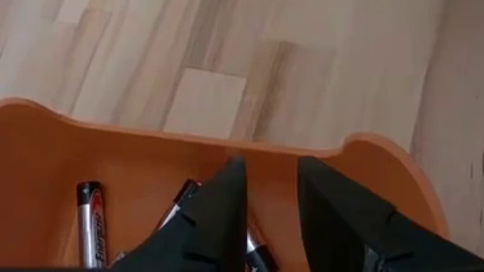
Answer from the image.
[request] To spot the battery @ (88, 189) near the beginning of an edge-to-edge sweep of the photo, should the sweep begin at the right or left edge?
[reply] left
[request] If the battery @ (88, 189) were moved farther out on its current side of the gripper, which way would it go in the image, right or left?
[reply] left
